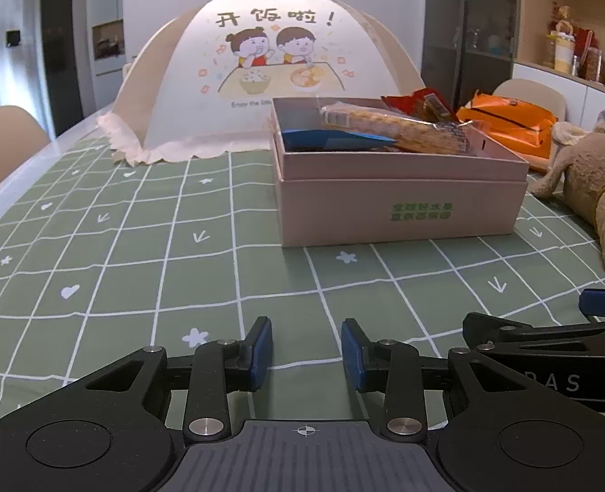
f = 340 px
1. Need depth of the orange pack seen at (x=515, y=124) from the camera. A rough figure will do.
around 39 centimetres
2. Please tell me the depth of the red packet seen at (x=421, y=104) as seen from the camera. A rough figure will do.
around 30 centimetres
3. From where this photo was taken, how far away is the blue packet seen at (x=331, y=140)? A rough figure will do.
around 26 centimetres
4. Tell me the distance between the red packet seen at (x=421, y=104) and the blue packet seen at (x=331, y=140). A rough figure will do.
around 11 centimetres
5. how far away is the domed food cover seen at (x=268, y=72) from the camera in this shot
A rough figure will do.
around 42 centimetres
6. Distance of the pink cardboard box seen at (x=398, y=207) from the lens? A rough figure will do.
around 23 centimetres
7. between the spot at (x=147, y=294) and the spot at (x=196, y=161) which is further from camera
the spot at (x=196, y=161)
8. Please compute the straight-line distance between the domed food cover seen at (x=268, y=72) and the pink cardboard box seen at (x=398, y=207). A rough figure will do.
around 31 centimetres
